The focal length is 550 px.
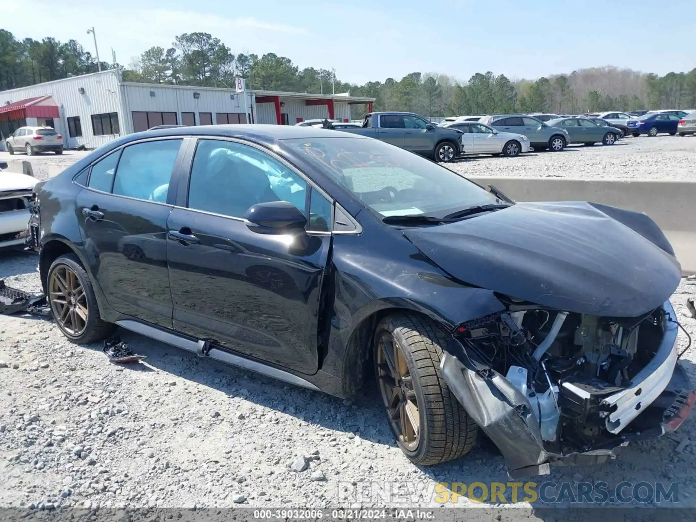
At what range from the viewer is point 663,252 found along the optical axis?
3141mm

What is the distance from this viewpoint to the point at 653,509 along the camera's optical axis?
8.19ft

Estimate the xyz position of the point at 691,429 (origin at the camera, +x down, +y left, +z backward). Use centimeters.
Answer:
(93, -189, -305)

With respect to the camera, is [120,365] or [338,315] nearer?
[338,315]

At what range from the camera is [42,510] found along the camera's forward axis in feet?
8.66

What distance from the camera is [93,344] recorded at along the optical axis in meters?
4.54

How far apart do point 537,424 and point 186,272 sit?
228 centimetres

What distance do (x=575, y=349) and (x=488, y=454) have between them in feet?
2.51

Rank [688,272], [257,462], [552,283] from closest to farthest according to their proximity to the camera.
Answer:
[552,283], [257,462], [688,272]

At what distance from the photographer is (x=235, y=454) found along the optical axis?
3014 mm

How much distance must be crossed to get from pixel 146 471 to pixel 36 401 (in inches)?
50.2

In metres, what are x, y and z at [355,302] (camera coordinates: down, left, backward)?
(0.21, -0.04, -2.81)

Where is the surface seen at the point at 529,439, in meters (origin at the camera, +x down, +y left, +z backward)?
(0.73, -0.74, -2.25)

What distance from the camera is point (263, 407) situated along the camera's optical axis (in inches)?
137

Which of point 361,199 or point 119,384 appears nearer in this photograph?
point 361,199

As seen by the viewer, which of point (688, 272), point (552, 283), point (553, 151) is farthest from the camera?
point (553, 151)

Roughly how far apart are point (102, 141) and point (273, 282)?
3975 centimetres

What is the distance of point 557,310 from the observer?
2.47m

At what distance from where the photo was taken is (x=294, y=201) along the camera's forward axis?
319 centimetres

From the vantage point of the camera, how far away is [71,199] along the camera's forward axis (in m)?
4.38

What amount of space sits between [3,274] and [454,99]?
77.6m

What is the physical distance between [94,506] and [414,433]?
5.21 feet
